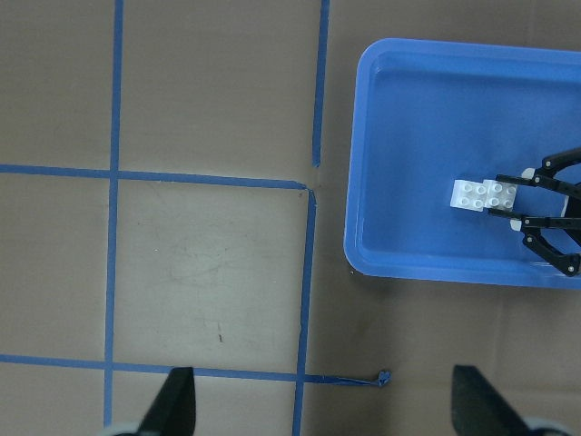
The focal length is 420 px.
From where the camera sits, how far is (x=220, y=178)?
50.7 cm

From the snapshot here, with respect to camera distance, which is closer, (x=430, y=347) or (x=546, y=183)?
(x=546, y=183)

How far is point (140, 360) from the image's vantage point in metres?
0.526

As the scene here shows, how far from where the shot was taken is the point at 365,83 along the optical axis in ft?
1.529

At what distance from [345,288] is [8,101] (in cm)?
46.4

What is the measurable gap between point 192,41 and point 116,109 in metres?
0.121

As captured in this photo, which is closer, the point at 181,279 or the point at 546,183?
the point at 546,183

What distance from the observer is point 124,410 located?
53.1 centimetres

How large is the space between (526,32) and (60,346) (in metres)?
0.679

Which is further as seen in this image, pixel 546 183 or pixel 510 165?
pixel 510 165

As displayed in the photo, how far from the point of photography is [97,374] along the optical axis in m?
0.528

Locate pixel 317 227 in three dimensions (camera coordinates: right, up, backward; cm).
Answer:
(3.0, -0.9, -51.0)

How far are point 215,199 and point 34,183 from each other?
0.220 meters

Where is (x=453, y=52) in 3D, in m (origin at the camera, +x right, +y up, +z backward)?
(0.176, 0.184, -0.461)

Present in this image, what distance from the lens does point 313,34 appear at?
49.3 cm

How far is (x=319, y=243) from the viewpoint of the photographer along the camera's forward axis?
512 millimetres

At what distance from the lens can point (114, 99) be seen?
501mm

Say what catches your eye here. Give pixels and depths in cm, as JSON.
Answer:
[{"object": "blocks", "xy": [486, 193], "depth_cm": 48.5}, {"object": "tray", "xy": [436, 109], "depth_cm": 49.7}]
